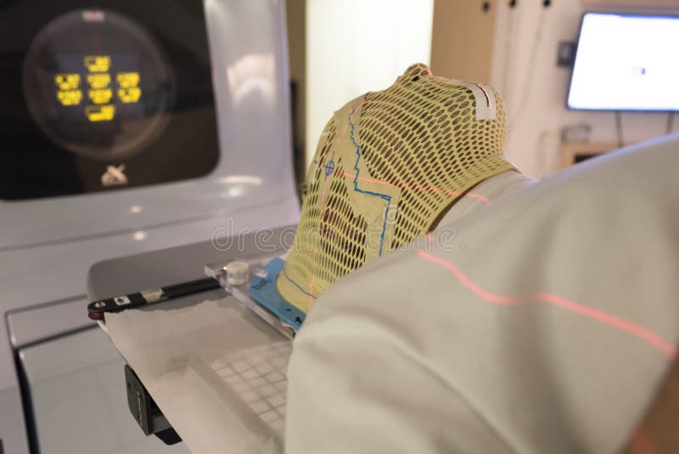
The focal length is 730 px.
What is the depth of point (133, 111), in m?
1.518
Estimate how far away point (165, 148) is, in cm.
158.1
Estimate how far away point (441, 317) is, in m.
0.769
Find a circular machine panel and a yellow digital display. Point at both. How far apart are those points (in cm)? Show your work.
Circular machine panel: pixel (98, 84), depth ~ 146.6 cm
Yellow digital display: pixel (98, 87), depth ~ 146.9 cm
Offset in the image plane ~ 0.6 cm
Depth offset = 146.9 - 146.6 = 0.3 cm
Straight-line distance = sqrt(offset in the image plane**2 + depth offset**2) = sqrt(0.6**2 + 0.3**2) = 0.7 cm
